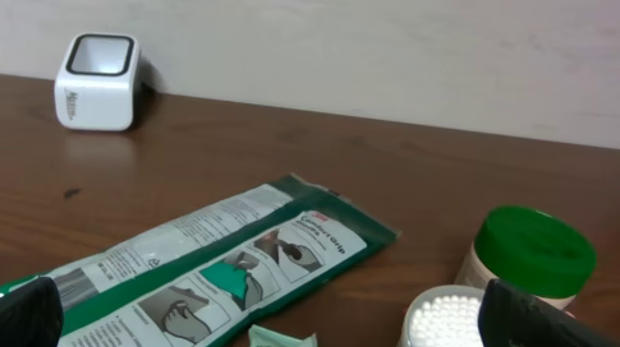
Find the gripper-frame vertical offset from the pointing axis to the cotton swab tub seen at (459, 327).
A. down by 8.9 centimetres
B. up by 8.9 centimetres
A. down by 8.9 centimetres
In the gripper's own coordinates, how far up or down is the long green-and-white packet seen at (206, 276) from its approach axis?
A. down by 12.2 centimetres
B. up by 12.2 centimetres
A. down by 12.2 centimetres
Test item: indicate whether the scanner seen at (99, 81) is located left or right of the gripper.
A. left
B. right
A. left
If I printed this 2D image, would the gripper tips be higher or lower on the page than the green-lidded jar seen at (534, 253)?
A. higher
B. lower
B. lower
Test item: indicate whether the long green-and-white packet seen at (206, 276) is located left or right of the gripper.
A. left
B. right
A. left
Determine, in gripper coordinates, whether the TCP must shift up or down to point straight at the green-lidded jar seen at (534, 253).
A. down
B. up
A. down
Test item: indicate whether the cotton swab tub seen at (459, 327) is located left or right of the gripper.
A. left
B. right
B. right
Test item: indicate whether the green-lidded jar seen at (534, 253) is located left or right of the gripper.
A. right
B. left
A. right
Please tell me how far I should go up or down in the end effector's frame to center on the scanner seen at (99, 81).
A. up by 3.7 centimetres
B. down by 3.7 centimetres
B. down by 3.7 centimetres
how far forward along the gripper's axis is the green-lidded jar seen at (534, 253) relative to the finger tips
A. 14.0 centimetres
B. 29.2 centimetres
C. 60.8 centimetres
A. 14.0 centimetres
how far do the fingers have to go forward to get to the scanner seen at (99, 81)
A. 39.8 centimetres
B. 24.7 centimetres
A. 39.8 centimetres
